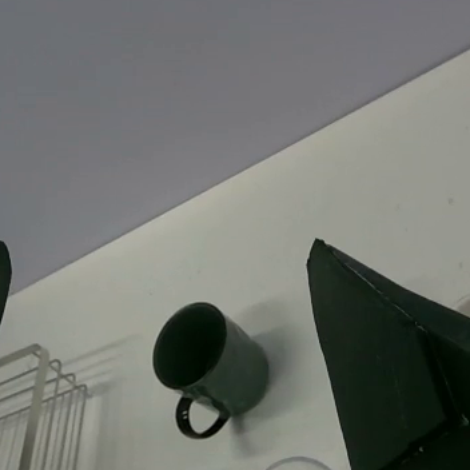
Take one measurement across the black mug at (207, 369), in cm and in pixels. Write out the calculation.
Physical span ≈ 11.5 cm
Edges: (171, 317), (238, 414)
Span in the image = √((238 − 171)² + (414 − 317)²) = 118 px
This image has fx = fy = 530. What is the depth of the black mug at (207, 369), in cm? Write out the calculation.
Depth = focal length × physical span / span in the image = 530 × 11.5 / 118 = 51.7 cm
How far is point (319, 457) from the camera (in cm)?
45.1
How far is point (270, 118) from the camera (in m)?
0.71
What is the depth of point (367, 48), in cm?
63.7
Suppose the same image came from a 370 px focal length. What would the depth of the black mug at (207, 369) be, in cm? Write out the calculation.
Depth = focal length × physical span / span in the image = 370 × 11.5 / 118 = 36.1 cm
